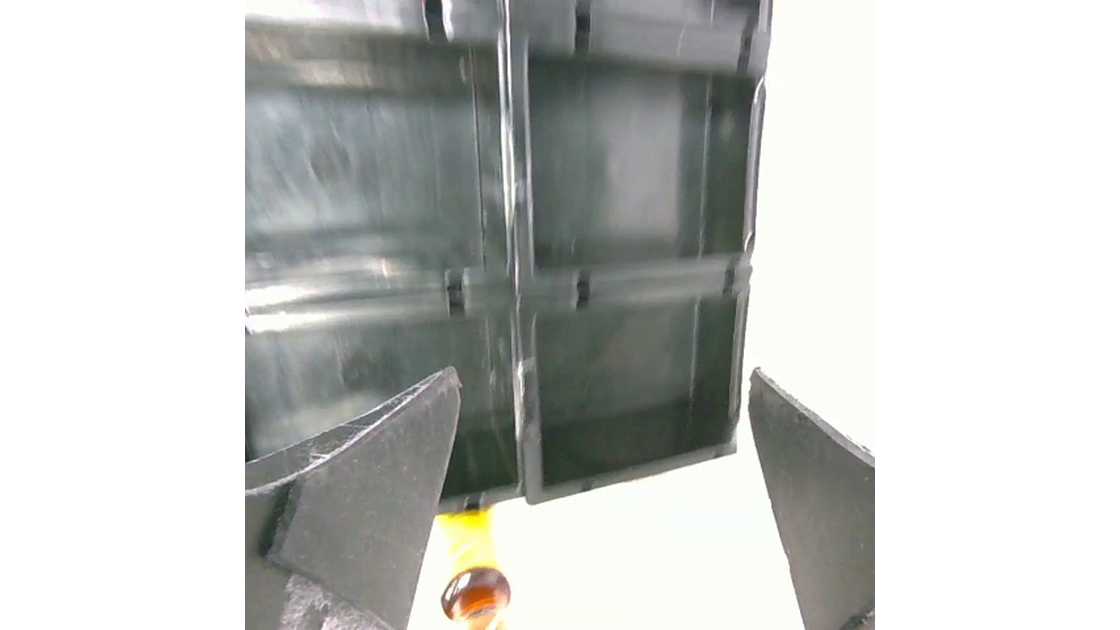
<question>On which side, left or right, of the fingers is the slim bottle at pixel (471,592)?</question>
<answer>I'm going with left.</answer>
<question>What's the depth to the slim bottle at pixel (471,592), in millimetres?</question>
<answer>Around 251 millimeters.</answer>
